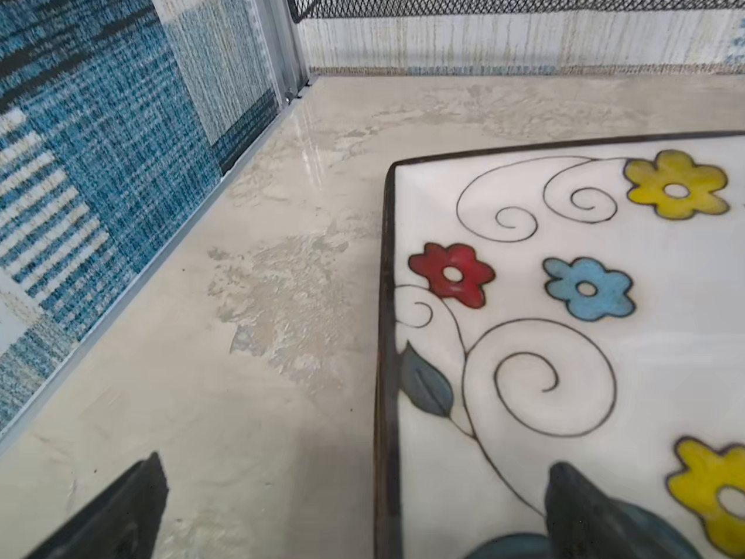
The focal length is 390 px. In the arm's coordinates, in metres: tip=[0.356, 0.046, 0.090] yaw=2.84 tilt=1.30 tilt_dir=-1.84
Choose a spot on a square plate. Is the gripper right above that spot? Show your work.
Square plate: pixel (665, 347)
Spot straight below the gripper: (369, 523)
Gap right in the image ~ 0.114 m
Gap up in the image ~ 0.053 m
Image right, in the arm's axes = (cos(yaw), sin(yaw)) = (cos(2.84), sin(2.84)) = (-0.955, 0.297)
Image up, in the arm's axes = (-sin(yaw), cos(yaw)) = (-0.297, -0.955)
Move = gap right * image right + gap up * image up = 0.114 * (-0.955, 0.297) + 0.053 * (-0.297, -0.955) = (-0.125, -0.017) m
New position = tip + move = (0.356, 0.046) + (-0.125, -0.017) = (0.231, 0.029) m
Length of the move = sqrt((-0.125)**2 + (-0.017)**2) = 0.126 m
Lined up (within 0.02 m)? 0.126 >= 0.02, so no
